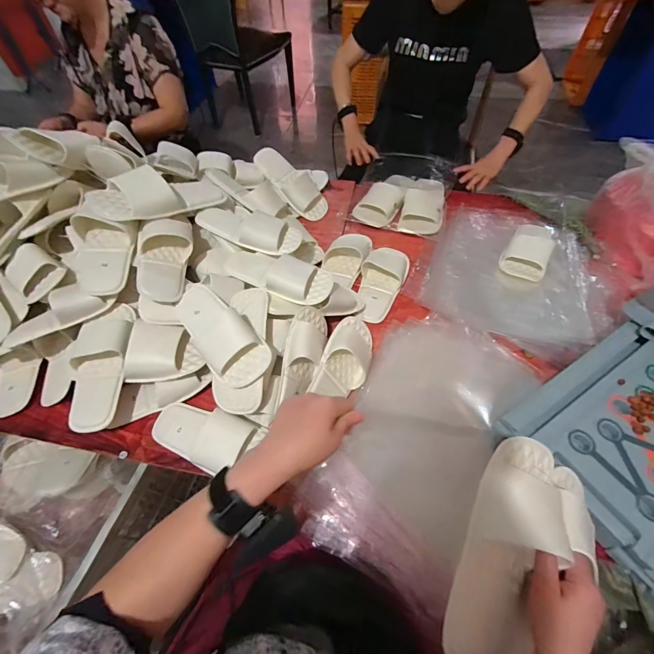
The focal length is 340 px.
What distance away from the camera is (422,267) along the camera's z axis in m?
0.833

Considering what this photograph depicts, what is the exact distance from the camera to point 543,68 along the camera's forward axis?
3.105 feet

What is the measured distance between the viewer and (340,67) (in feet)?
3.521

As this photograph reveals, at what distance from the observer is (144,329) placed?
625mm

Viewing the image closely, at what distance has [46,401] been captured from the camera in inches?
25.26

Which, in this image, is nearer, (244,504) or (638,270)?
(244,504)

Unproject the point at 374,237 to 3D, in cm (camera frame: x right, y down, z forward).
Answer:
(13.1, -24.9, 93.9)

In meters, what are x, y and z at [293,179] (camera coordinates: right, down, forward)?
(-0.092, -0.409, 0.938)

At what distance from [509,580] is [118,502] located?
67.1 centimetres

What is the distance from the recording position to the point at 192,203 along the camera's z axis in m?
0.733

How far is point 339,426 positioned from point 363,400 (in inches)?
9.36

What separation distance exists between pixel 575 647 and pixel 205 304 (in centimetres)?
64.3

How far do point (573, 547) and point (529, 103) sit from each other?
3.740 feet

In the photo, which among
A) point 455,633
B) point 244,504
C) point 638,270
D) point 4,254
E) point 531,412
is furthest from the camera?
point 638,270

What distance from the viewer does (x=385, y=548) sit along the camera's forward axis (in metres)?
0.490

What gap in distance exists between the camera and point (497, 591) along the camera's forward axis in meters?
0.388

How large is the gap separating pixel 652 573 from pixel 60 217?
1.163 metres

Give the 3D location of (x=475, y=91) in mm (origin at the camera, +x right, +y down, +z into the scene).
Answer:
(584, -930, 1337)

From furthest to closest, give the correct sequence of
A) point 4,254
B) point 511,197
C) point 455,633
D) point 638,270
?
point 511,197 → point 638,270 → point 4,254 → point 455,633

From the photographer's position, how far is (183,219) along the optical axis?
757 mm

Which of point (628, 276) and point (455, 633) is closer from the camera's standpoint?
point (455, 633)

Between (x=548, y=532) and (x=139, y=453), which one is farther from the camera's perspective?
(x=139, y=453)

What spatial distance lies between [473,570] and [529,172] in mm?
2566
